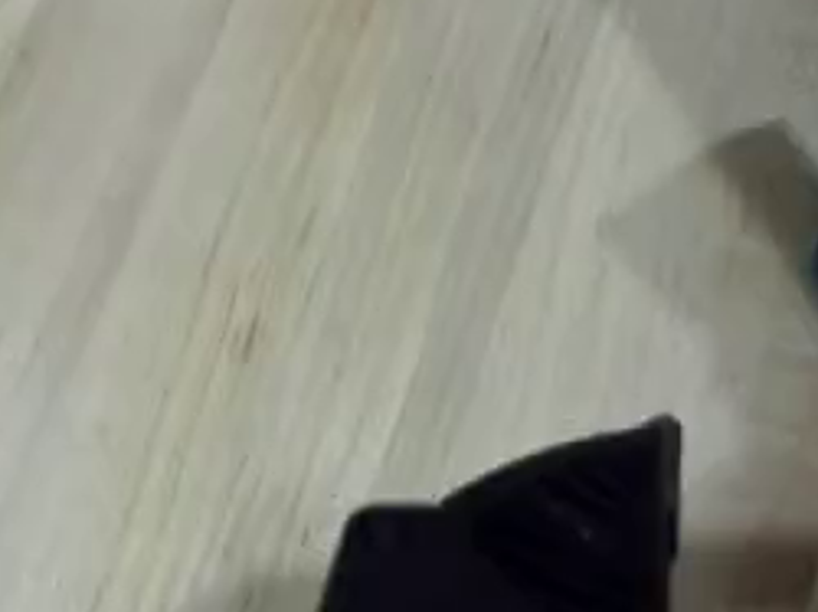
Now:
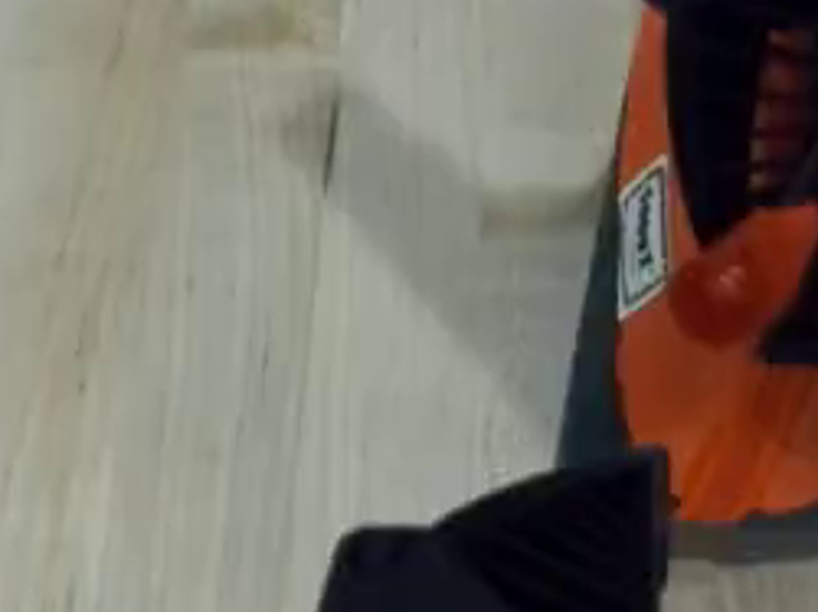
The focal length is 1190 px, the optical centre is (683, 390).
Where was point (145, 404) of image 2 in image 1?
[419, 55]
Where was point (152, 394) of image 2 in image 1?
[428, 47]
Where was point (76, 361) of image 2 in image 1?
out of view
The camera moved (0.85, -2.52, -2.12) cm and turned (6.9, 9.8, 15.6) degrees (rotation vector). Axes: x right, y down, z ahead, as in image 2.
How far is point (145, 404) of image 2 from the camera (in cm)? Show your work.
Same point in image 1: (419, 55)
Lens distortion: small
Without the rotation = (419, 55) rotated by (-6.9, -9.8, -15.6) degrees = (140, 302)
Shift in y = 302 - 404 = -102 px
Pixels from centre = 302 - 390 = -88 px
Depth = (focal length × move down - pixels from centre × move ahead) / shift = (1190 × (-2.52) - (-88) × (-2.12)) / (-102) = (-2998.8 - 186.56) / (-102) = -3185.36 / (-102) = 31.2 cm
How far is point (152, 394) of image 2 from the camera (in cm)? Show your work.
Same point in image 1: (428, 47)
Lens distortion: small
Without the rotation = (428, 47) rotated by (-6.9, -9.8, -15.6) degrees = (148, 292)
Shift in y = 292 - 394 = -102 px
Pixels from centre = 292 - 390 = -98 px
Depth = (focal length × move down - pixels from centre × move ahead) / shift = (1190 × (-2.52) - (-98) × (-2.12)) / (-102) = (-2998.8 - 207.76) / (-102) = -3206.56 / (-102) = 31.4 cm
